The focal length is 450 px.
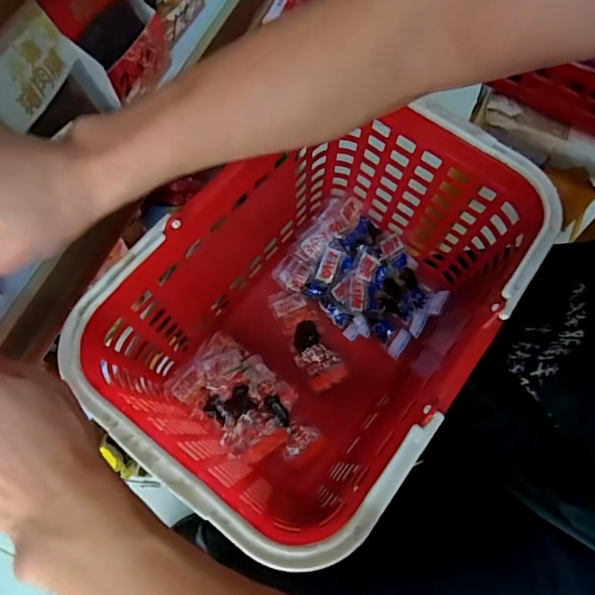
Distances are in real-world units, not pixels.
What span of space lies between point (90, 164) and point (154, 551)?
0.21 metres

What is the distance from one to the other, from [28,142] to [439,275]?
52.3cm

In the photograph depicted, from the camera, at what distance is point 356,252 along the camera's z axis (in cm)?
60.8

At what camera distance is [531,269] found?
0.41 meters

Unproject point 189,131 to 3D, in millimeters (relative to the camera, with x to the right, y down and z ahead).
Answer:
(-67, -102, 278)

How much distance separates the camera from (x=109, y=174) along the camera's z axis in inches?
10.75

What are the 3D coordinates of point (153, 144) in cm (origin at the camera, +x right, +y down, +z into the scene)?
(-8.8, -9.3, 27.5)

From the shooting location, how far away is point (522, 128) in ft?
2.08

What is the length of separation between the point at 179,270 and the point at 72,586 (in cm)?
29.8

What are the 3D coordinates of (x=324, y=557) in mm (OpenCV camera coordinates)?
(19, 185, 321)

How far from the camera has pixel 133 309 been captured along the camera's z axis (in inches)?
17.00

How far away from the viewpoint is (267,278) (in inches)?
25.46

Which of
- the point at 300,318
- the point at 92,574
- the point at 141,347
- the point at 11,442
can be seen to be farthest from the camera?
the point at 300,318

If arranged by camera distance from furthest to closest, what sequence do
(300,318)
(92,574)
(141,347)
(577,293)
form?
(300,318) → (141,347) → (577,293) → (92,574)

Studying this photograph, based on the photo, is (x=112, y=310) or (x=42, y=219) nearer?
(x=42, y=219)

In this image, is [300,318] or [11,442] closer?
[11,442]

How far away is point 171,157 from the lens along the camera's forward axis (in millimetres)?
284

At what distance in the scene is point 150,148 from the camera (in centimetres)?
27.5

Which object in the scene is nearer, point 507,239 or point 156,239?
point 156,239

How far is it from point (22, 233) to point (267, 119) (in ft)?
0.53

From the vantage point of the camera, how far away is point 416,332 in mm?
627

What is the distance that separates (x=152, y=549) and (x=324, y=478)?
349 millimetres

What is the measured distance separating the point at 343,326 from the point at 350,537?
33.8 cm
